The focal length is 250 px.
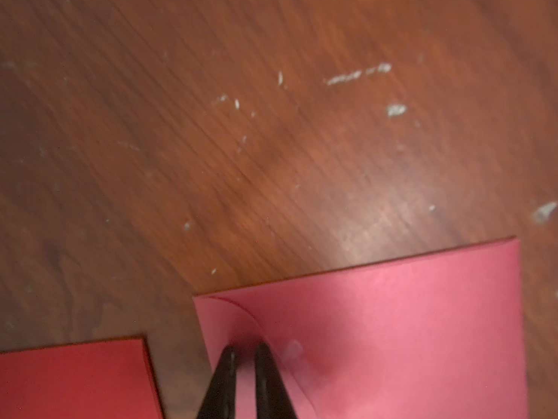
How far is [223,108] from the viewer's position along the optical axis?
81 millimetres

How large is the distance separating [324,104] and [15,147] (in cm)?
11.0

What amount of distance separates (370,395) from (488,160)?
86 millimetres

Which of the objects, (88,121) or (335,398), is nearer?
(88,121)

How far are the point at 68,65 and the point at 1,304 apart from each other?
9.5cm

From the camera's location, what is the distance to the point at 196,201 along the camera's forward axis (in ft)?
0.280

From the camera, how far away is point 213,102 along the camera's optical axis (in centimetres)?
8.0

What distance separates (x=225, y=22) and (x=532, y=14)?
8.5 centimetres

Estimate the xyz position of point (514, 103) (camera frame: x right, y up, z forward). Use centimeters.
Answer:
(6.8, 2.9, 8.4)

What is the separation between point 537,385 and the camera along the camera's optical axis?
10.2 cm

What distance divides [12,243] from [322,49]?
130 millimetres

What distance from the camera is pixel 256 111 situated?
0.081m

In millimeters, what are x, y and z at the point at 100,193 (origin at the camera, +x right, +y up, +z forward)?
(-65, 5, 84)

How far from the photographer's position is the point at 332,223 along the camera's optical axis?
0.089 m

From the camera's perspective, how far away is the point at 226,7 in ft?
0.248

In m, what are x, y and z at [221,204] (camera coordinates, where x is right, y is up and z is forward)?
(-0.020, 0.001, 0.086)

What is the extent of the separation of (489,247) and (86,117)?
0.140 m

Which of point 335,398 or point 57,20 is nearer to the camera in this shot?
point 57,20

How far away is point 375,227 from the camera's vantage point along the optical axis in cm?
8.9

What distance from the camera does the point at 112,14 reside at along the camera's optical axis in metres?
0.075

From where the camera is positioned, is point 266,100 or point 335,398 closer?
point 266,100
